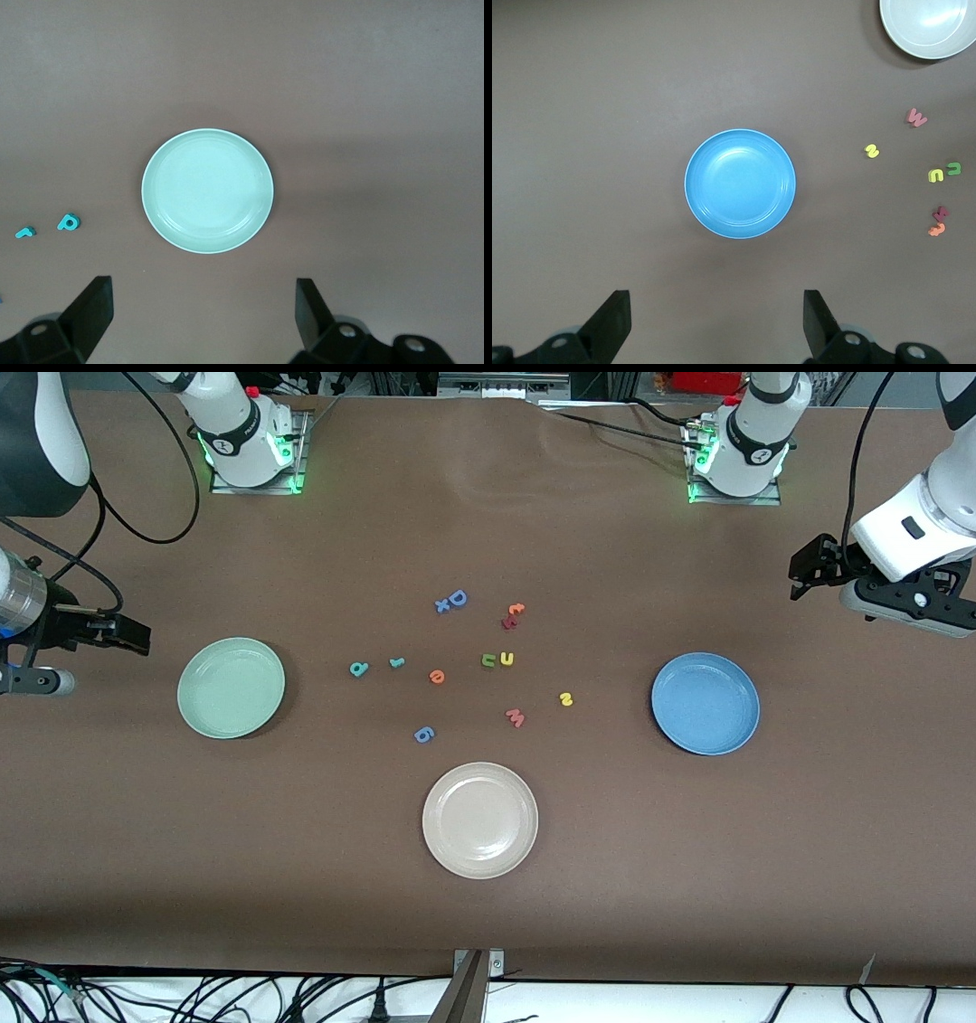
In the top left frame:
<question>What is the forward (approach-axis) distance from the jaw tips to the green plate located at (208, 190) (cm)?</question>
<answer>approximately 33.4 centimetres</answer>
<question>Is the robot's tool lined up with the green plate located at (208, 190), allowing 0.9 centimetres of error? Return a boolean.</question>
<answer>false</answer>
